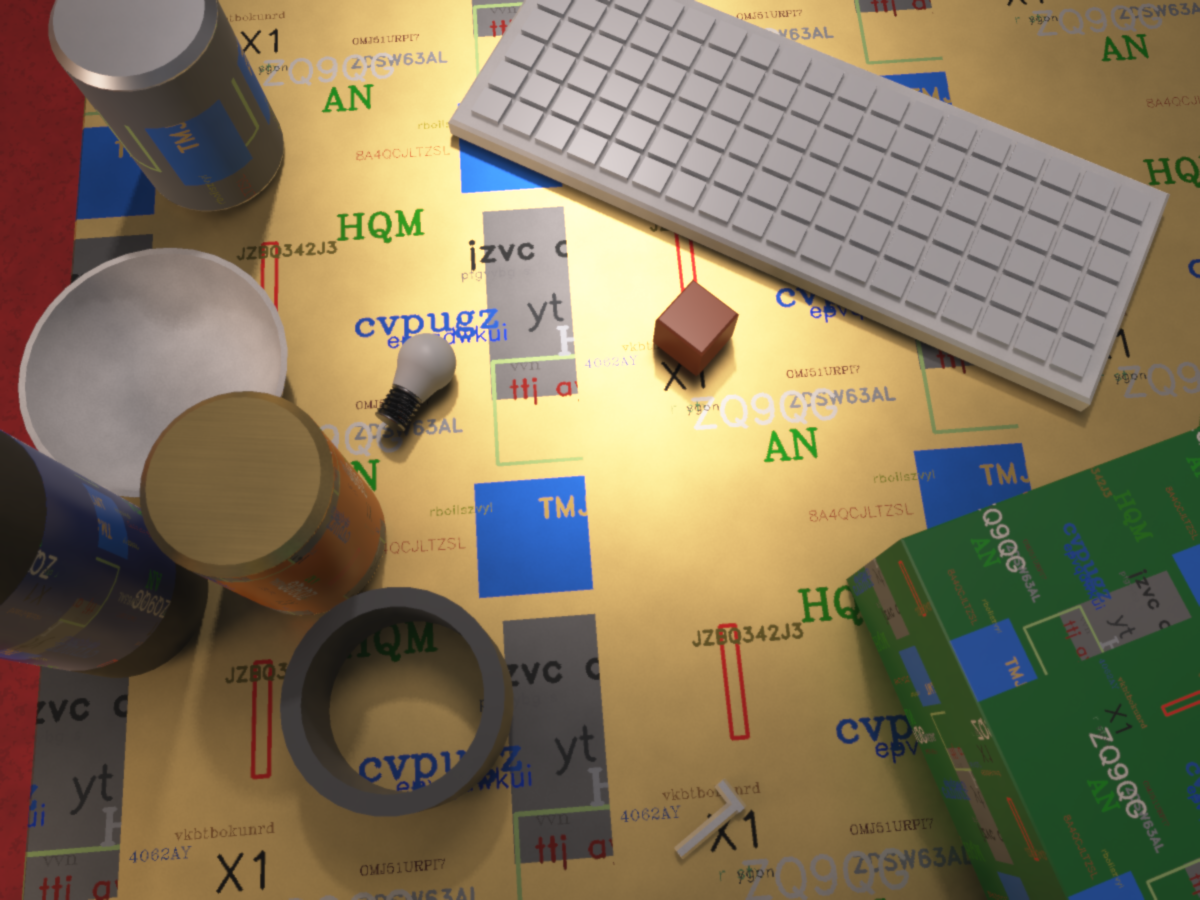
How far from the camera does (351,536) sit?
43.2cm

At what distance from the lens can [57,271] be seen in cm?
137.0

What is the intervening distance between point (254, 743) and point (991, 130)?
0.480m

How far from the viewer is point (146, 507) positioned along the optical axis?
38.8cm

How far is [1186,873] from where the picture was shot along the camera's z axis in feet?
1.201

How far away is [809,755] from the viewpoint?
46.7 centimetres

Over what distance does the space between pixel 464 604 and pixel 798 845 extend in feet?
0.609

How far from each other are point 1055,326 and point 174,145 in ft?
1.426

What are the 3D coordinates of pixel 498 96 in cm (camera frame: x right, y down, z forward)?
(-5.4, -18.8, 54.9)

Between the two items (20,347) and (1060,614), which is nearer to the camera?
(1060,614)

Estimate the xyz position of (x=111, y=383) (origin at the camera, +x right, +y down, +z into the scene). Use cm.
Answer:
(-24.4, -3.3, 51.5)

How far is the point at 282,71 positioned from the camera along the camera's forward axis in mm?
573

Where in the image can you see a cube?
(694, 327)

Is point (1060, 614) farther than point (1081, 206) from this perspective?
No

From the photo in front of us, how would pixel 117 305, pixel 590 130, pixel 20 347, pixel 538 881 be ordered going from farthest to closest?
1. pixel 20 347
2. pixel 590 130
3. pixel 117 305
4. pixel 538 881

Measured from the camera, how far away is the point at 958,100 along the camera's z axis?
0.568 m

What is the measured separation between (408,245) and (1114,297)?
0.361m

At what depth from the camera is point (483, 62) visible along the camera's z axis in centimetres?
57.5

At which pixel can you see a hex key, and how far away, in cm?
(714, 820), 45.4 cm
